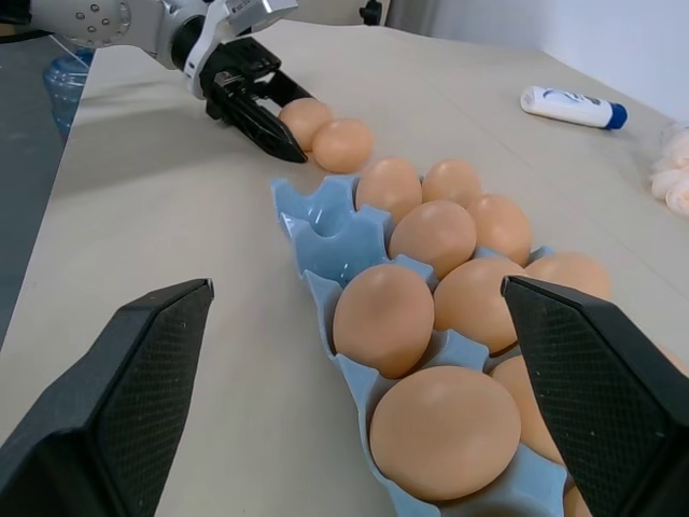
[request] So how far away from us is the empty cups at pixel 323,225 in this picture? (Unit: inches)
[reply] It's about 10.5 in away.
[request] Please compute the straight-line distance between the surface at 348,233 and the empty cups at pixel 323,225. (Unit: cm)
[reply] They're about 2.6 cm apart.
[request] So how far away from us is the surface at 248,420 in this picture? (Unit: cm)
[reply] The surface at 248,420 sits about 17.7 cm away.
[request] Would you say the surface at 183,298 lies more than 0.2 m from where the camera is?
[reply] no
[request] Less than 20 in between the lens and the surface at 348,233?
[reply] yes
